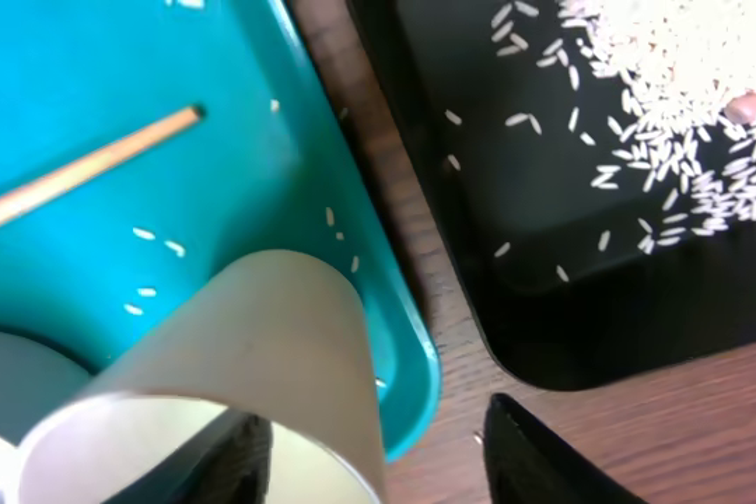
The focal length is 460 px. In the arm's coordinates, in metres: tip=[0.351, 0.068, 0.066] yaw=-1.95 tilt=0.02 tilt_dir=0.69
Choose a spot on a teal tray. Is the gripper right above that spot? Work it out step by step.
Teal tray: at (101, 70)
Where the gripper would land: (374, 416)
Gap right in the image ≈ -0.083 m
Gap up in the image ≈ 0.065 m
Image right, in the arm's axes = (cos(yaw), sin(yaw)) = (cos(-1.95), sin(-1.95)) = (-0.370, -0.929)
Image up, in the arm's axes = (-sin(yaw), cos(yaw)) = (0.929, -0.370)
Move = gap right × image right + gap up × image up = -0.083 × (-0.370, -0.929) + 0.065 × (0.929, -0.370) = (0.091, 0.053) m
Goal = tip + move = (0.351, 0.068) + (0.091, 0.053) = (0.442, 0.121) m
Distance to move = √(0.091² + 0.053²) = 0.105 m
Lined up (within 0.02 m)? 0.105 ≥ 0.02, so no
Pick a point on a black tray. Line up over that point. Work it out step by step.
Black tray: at (604, 293)
Where the gripper would land: (374, 416)
Gap right in the image ≈ 0.077 m
Gap up in the image ≈ -0.007 m (measured parallel to the ground, though from here the point appears above the landing spot)
Image right, in the arm's axes = (cos(yaw), sin(yaw)) = (cos(-1.95), sin(-1.95)) = (-0.370, -0.929)
Image up, in the arm's axes = (-sin(yaw), cos(yaw)) = (0.929, -0.370)
Move = gap right × image right + gap up × image up = 0.077 × (-0.370, -0.929) + (-0.007) × (0.929, -0.370) = (-0.035, -0.069) m
Goal = tip + move = (0.351, 0.068) + (-0.035, -0.069) = (0.316, -0.001) m
Distance to move = √((-0.035)² + (-0.069)²) = 0.077 m
Lined up before moving (within 0.02 m)? 0.077 ≥ 0.02, so no
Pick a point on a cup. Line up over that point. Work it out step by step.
Cup: at (254, 349)
Where the gripper would land: (374, 416)
Gap right in the image ≈ -0.025 m
Gap up in the image ≈ 0.012 m
Image right, in the arm's axes = (cos(yaw), sin(yaw)) = (cos(-1.95), sin(-1.95)) = (-0.370, -0.929)
Image up, in the arm's axes = (-sin(yaw), cos(yaw)) = (0.929, -0.370)
Move = gap right × image right + gap up × image up = -0.025 × (-0.370, -0.929) + 0.012 × (0.929, -0.370) = (0.020, 0.019) m
Goal = tip + move = (0.351, 0.068) + (0.020, 0.019) = (0.371, 0.087) m
Distance to move = √(0.020² + 0.019²) = 0.028 m
Lined up before moving (within 0.02 m)? 0.028 ≥ 0.02, so no
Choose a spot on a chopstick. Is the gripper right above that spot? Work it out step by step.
Chopstick: at (65, 177)
Where the gripper would land: (374, 416)
Gap right in the image ≈ -0.101 m
Gap up in the image ≈ 0.033 m
Image right, in the arm's axes = (cos(yaw), sin(yaw)) = (cos(-1.95), sin(-1.95)) = (-0.370, -0.929)
Image up, in the arm's axes = (-sin(yaw), cos(yaw)) = (0.929, -0.370)
Move = gap right × image right + gap up × image up = -0.101 × (-0.370, -0.929) + 0.033 × (0.929, -0.370) = (0.068, 0.082) m
Goal = tip + move = (0.351, 0.068) + (0.068, 0.082) = (0.419, 0.150) m
Distance to move = √(0.068² + 0.082²) = 0.107 m
Lined up (within 0.02 m)? 0.107 ≥ 0.02, so no
